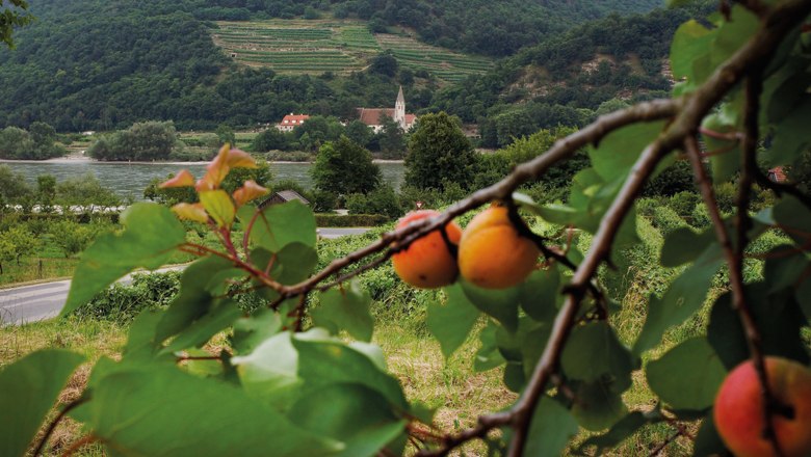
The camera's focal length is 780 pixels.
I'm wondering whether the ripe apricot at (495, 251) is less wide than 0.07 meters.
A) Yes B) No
A)
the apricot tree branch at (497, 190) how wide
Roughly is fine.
0.01 meters.
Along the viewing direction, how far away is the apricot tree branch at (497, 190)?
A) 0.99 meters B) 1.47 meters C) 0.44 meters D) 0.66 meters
C)
